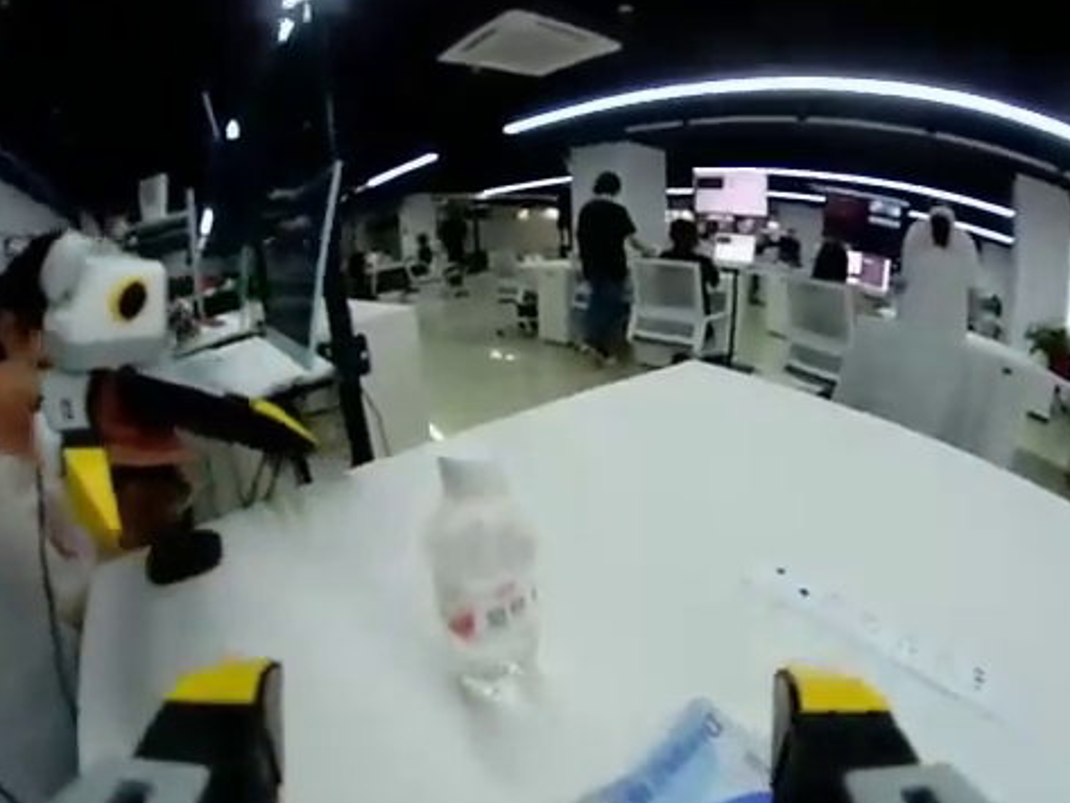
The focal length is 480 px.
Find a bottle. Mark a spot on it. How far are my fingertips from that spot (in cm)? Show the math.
Where the fingertips would meet: at (561, 659), depth ~ 12.8 cm
Bottle: at (480, 534), depth ~ 23.8 cm
Forward = object depth - fingertip depth = 23.8 - 12.8 = 11.0 cm
Right of the fingertips ~ -3.2 cm
Down from the fingertips ~ -2.1 cm
Distance = sqrt(forward**2 + right**2 + down**2) = sqrt(11.0**2 + (-3.2)**2 + (-2.1)**2) = 11.6 cm
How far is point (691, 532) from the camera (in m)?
0.46
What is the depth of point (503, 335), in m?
4.76
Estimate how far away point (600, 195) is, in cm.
311.1
